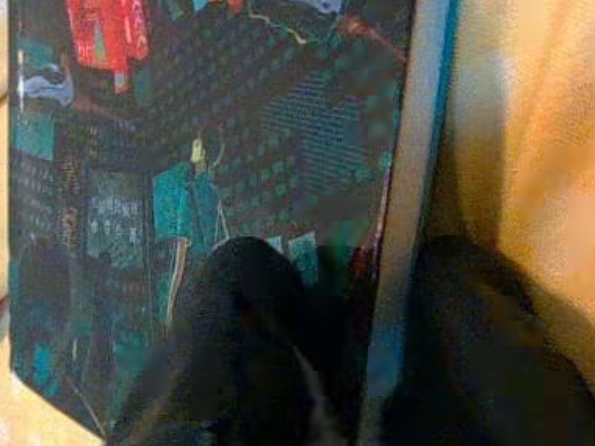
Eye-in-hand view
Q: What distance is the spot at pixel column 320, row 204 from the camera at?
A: about 0.094 metres
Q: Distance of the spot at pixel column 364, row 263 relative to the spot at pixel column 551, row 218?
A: about 0.025 metres
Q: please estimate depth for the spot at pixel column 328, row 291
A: about 0.093 metres
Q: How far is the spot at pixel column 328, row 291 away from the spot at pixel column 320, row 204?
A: about 0.013 metres
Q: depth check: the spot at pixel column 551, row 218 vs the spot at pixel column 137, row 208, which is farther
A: the spot at pixel column 137, row 208
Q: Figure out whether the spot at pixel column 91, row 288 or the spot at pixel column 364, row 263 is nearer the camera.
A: the spot at pixel column 364, row 263
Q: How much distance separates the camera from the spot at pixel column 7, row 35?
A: about 0.189 metres
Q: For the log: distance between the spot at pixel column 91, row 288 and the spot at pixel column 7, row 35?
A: about 0.086 metres
